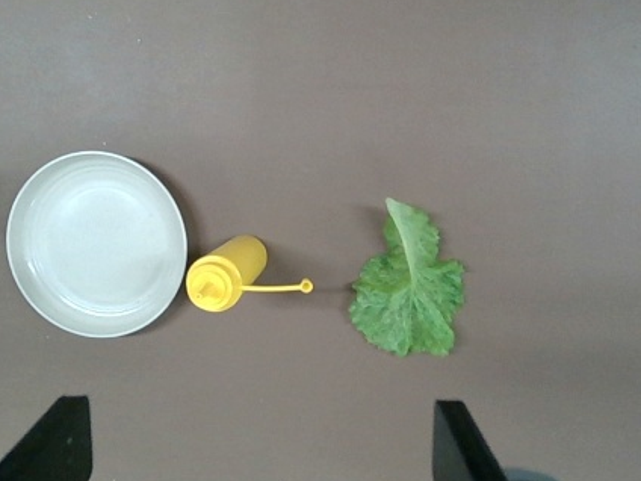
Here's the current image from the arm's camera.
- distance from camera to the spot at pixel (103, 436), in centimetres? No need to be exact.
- Approximately 67 cm.
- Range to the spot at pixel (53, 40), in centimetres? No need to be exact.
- Depth: 60 cm.
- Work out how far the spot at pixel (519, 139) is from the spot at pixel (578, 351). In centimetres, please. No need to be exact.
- Looks like 23 cm.
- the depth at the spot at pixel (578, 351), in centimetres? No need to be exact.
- 62 cm.
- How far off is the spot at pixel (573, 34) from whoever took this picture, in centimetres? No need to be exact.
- I'd say 57 cm.
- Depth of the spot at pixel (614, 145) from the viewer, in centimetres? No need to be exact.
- 58 cm or so.
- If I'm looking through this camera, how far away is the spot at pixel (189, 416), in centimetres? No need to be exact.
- 66 cm, roughly.
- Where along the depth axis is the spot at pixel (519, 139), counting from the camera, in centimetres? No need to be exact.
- It's about 59 cm away.
